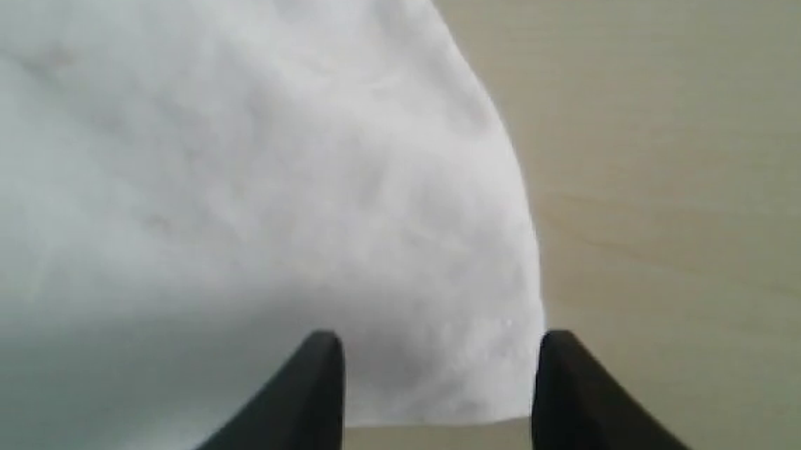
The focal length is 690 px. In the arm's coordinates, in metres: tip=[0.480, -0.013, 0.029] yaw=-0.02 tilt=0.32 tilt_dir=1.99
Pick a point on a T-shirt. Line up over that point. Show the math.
T-shirt: at (212, 128)
Going straight down, the gripper lands at: (461, 334)
Error right in the picture ≈ -0.057 m
Error up in the picture ≈ 0.043 m
Picture right, in the arm's axes = (cos(yaw), sin(yaw)) = (cos(-0.02), sin(-0.02)) = (1.000, -0.020)
Picture up, in the arm's axes = (-sin(yaw), cos(yaw)) = (0.020, 1.000)
Move = error right * picture right + error up * picture up = -0.057 * (1.000, -0.020) + 0.043 * (0.020, 1.000) = (-0.056, 0.044) m
Goal = tip + move = (0.480, -0.013) + (-0.056, 0.044) = (0.424, 0.031) m
Distance to move = sqrt((-0.056)^2 + 0.044^2) = 0.071 m
Lined up already (within 0.02 m)? 0.071 >= 0.02, so no
